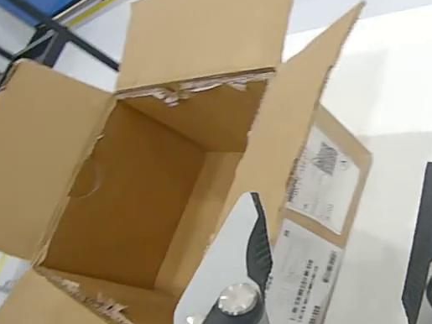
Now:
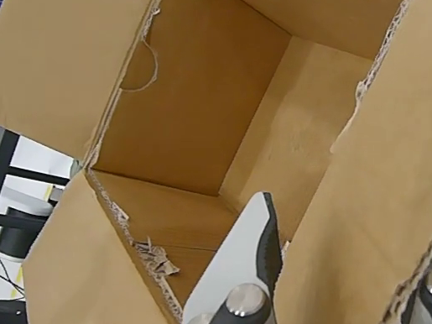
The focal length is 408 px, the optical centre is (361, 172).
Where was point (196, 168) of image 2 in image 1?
[130, 267]
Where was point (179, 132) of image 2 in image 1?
[116, 234]
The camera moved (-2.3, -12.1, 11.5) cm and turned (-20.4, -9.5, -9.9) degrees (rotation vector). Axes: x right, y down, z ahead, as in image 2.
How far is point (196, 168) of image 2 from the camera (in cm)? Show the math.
Match in image 1: (130, 267)
Lens distortion: small
With the camera's turn undone = (130, 267) rotated by (20.4, 9.5, 9.9) degrees = (213, 86)
Parallax in y = 86 - 168 = -82 px
Pixels from centre = 86 - 172 = -86 px
Depth = (focal length × move down - pixels from centre × move ahead) / parallax = (408 × (-12.1) - (-86) × 11.5) / (-82) = (-4936.8 - (-989)) / (-82) = -3947.8 / (-82) = 48.1 cm
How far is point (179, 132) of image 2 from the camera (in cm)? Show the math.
Match in image 1: (116, 234)
Lens distortion: too large to triangulate
Depth ≈ 45.6 cm
